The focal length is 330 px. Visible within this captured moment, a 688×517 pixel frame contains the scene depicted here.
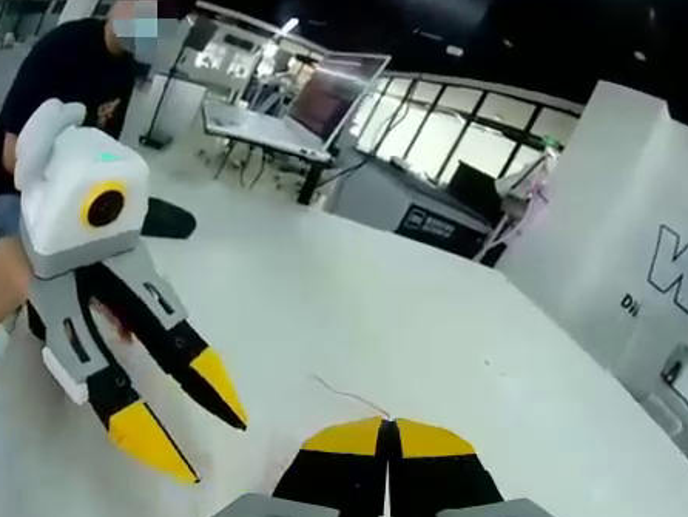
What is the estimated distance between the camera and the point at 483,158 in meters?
3.877

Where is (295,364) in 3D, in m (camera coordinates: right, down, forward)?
(-0.049, 0.104, 0.308)

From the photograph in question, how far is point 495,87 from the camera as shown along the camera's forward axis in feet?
12.515

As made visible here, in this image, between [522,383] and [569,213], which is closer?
[522,383]

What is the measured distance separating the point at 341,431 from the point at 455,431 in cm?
27.9

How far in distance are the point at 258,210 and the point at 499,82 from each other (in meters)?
4.550

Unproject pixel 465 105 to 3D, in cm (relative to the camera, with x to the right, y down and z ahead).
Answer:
(173.8, -229.8, 425.5)

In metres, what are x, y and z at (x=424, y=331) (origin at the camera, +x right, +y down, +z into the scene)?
(0.124, 0.112, 0.486)

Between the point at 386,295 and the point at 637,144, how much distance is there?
9.392 ft

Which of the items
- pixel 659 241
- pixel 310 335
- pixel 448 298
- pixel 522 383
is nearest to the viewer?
pixel 310 335

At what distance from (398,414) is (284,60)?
541.2cm

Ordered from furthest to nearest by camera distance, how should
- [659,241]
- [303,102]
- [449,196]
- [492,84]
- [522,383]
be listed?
[492,84] → [449,196] → [659,241] → [303,102] → [522,383]

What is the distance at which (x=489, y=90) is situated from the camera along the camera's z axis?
3.923m

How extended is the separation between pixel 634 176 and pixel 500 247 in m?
1.452

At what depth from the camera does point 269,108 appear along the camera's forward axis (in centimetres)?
412.7

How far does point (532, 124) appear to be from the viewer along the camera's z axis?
3324mm

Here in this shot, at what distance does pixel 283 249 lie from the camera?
1.704 feet

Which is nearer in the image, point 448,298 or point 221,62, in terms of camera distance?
point 448,298

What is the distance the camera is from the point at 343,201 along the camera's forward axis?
3.066 m

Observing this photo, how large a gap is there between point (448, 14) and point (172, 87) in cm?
355.5

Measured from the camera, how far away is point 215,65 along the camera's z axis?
4062 mm

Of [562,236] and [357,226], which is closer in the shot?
[357,226]

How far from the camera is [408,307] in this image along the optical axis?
536 millimetres
